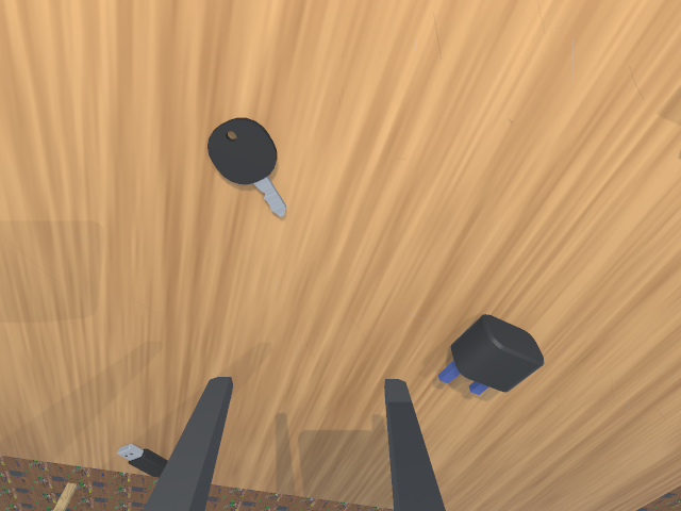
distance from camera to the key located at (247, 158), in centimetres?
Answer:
Roughly 15.6 centimetres
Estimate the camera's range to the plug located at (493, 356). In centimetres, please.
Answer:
Roughly 19.4 centimetres
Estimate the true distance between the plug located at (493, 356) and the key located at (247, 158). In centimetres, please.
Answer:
Roughly 14.6 centimetres
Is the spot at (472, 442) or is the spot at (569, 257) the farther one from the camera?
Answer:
The spot at (472, 442)
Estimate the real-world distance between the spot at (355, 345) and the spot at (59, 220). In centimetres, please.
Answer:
Roughly 15.6 centimetres
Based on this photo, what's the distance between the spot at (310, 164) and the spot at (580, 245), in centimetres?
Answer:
Roughly 12.9 centimetres
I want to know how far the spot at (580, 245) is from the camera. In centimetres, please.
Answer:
Roughly 18.4 centimetres
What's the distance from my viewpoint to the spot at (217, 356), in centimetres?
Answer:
Roughly 23.0 centimetres
